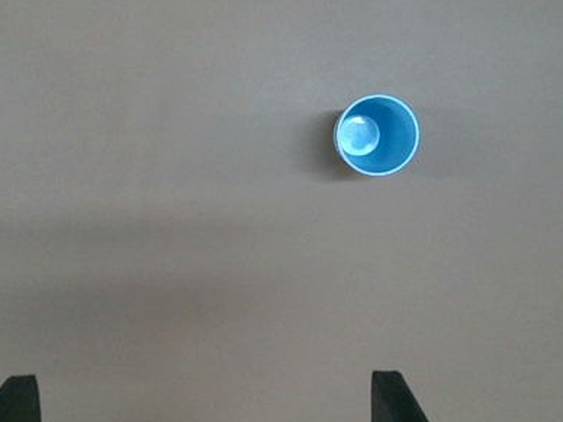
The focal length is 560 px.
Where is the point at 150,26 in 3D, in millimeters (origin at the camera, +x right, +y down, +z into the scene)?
(-151, -212, 626)

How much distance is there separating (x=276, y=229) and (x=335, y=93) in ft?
0.565

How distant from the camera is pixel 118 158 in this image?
0.646 metres

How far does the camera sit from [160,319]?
2.212ft

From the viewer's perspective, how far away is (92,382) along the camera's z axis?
0.682m

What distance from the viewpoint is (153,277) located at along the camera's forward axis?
0.667 metres

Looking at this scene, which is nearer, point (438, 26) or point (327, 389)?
point (438, 26)

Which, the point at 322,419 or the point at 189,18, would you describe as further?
the point at 322,419

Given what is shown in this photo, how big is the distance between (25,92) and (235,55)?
0.251 metres

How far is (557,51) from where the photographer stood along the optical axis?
25.38 inches

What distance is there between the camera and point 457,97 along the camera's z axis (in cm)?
64.9

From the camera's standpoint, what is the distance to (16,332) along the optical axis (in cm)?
67.1

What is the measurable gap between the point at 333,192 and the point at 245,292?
0.157m

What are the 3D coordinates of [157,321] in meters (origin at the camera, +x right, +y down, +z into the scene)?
(-0.150, 0.132, 0.674)

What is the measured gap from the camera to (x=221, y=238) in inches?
26.09

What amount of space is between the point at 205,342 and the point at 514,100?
0.457 m

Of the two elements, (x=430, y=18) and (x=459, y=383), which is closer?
(x=430, y=18)

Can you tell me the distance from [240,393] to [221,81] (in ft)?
1.224

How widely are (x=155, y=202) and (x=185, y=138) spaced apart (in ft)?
0.271

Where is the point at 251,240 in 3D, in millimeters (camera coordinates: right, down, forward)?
(-36, 34, 664)

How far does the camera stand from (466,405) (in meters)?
0.698
